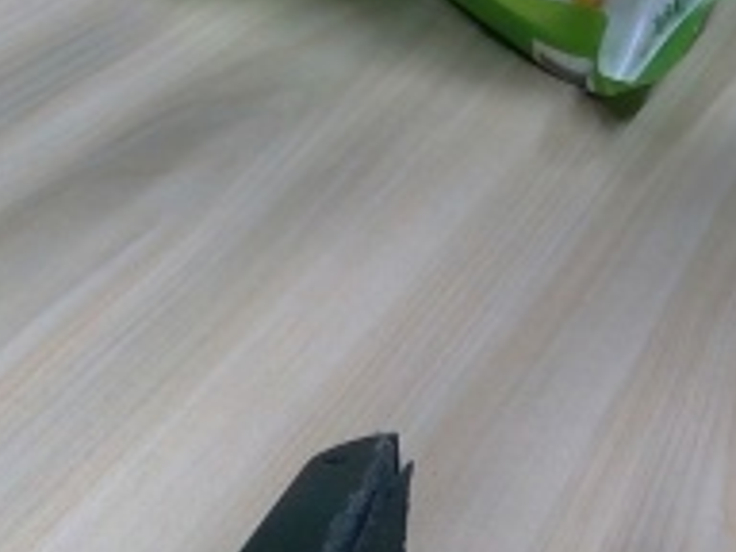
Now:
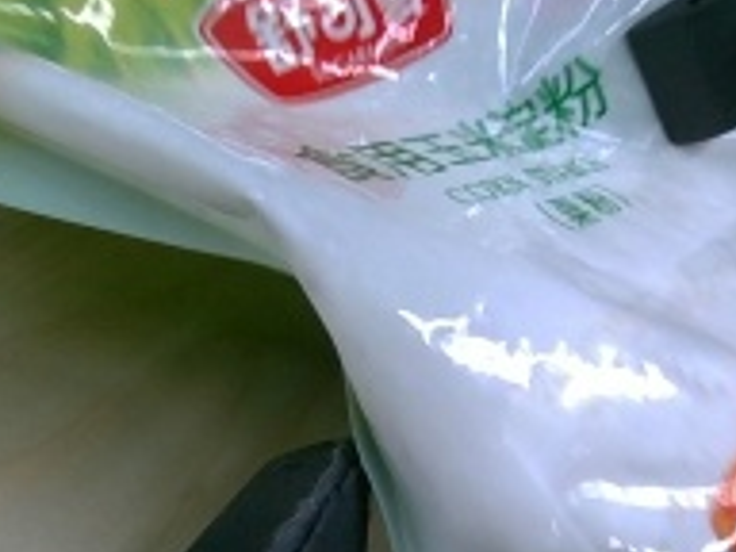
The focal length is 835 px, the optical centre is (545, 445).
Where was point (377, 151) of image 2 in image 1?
out of view
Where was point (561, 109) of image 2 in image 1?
out of view
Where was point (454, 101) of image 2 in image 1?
out of view
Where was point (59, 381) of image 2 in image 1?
[314, 25]
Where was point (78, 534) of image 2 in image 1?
[333, 71]
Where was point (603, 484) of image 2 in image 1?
out of view
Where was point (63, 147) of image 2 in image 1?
out of view
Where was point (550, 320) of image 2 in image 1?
out of view
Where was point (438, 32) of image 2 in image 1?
out of view
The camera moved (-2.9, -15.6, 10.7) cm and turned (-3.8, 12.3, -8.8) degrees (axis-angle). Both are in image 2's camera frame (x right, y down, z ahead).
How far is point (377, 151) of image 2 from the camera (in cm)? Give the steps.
In image 1: out of view, so can't triangulate
Depth ≈ 10.0 cm
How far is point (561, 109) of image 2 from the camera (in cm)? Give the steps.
In image 1: out of view, so can't triangulate
Depth ≈ 11.7 cm
